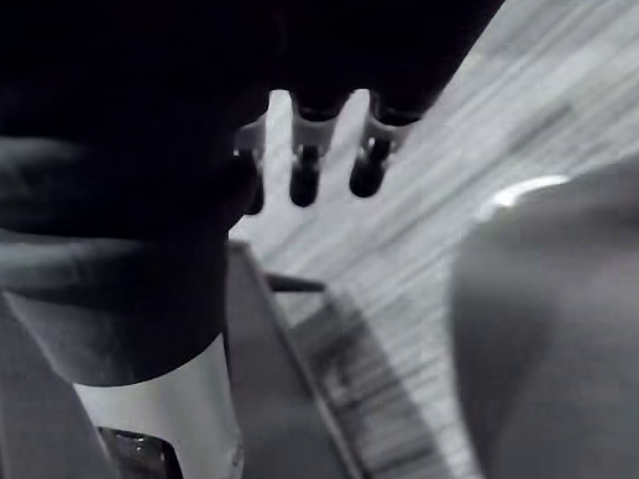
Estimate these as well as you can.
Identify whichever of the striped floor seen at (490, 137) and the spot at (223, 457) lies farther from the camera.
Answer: the striped floor seen at (490, 137)
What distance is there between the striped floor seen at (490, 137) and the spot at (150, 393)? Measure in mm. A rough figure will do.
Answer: 633 millimetres
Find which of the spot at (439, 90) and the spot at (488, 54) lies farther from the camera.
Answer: the spot at (488, 54)
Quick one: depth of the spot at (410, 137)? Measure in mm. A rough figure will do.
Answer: 665 millimetres
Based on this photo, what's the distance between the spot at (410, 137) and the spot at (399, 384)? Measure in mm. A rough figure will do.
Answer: 425 millimetres
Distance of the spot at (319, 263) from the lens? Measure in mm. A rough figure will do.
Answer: 752 millimetres
